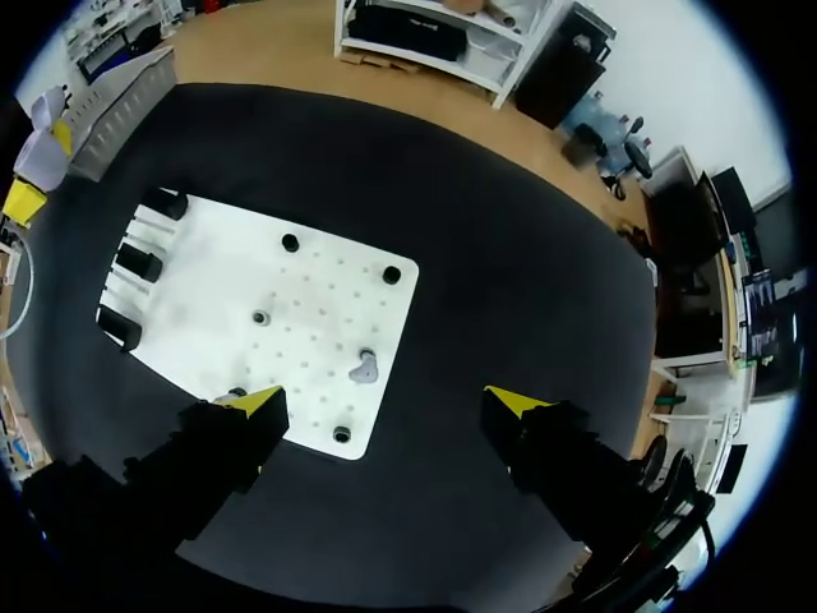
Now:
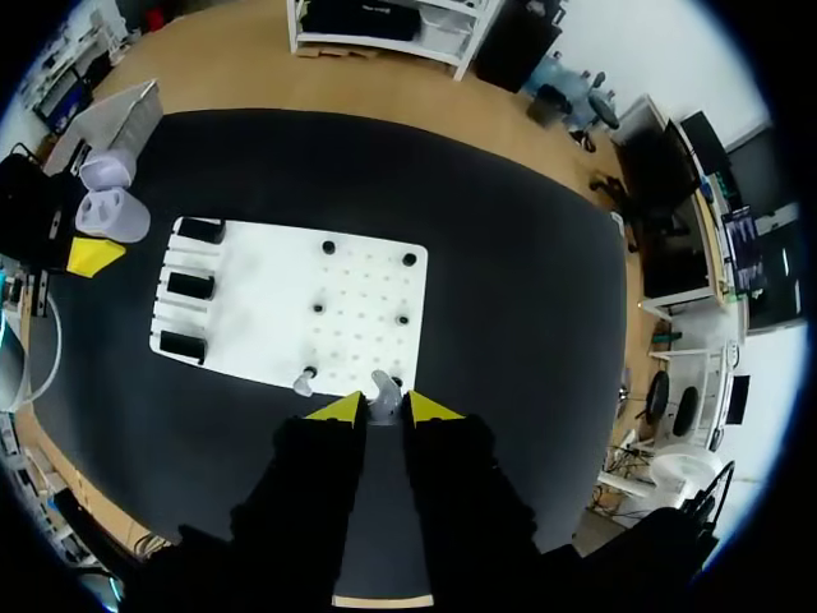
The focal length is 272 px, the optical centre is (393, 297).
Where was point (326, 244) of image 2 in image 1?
[287, 238]
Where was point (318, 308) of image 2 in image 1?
[260, 318]
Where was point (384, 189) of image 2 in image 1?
[379, 184]
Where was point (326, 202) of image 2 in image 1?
[304, 189]
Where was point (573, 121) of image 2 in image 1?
[606, 166]
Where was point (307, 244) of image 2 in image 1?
[266, 235]
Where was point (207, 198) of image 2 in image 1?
[185, 171]
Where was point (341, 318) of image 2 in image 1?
[288, 336]
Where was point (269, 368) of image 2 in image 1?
[195, 376]
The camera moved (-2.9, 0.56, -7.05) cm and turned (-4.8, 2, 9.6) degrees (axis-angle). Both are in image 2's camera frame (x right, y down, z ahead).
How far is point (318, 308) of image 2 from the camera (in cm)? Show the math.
Same point in image 1: (260, 318)
Lens distortion: too large to triangulate
Depth by eye ≈ 24.5 cm
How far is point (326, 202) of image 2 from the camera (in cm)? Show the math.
Same point in image 1: (304, 189)
Lens distortion: too large to triangulate
Depth by eye ≈ 27.6 cm
